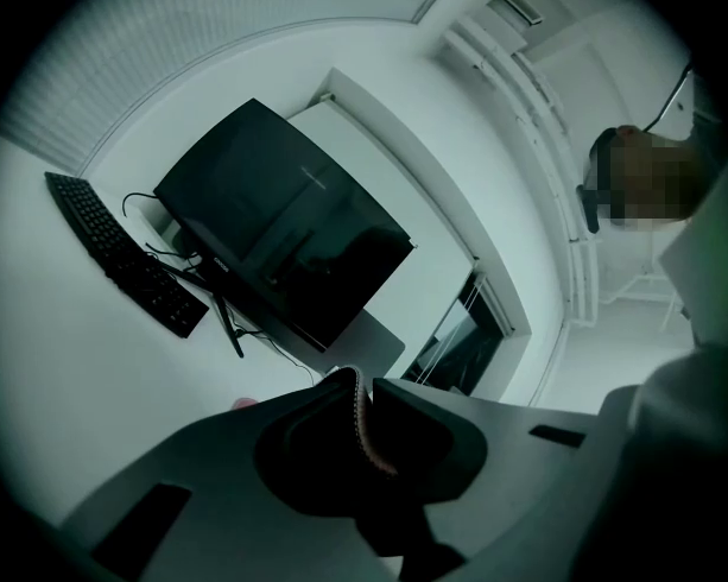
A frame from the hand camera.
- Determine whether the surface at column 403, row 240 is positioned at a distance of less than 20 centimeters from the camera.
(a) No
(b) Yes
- (a) No
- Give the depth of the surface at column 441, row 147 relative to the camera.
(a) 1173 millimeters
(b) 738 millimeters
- (b) 738 millimeters
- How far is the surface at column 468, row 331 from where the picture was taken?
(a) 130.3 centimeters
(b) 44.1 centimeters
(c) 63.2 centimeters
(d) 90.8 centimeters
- (a) 130.3 centimeters
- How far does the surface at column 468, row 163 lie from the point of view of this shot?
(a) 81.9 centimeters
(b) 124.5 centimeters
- (a) 81.9 centimeters
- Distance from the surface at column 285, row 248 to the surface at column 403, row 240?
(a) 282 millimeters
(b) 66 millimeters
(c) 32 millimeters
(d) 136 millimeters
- (a) 282 millimeters
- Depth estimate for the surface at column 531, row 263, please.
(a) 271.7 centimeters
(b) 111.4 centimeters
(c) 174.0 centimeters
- (b) 111.4 centimeters
